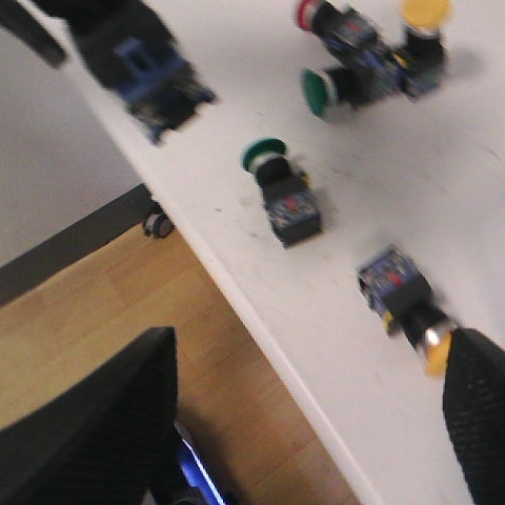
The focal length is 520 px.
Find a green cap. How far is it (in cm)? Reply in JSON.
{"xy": [264, 146], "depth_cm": 40.8}
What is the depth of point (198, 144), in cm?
45.6
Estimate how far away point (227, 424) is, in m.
1.078
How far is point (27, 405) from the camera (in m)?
1.085
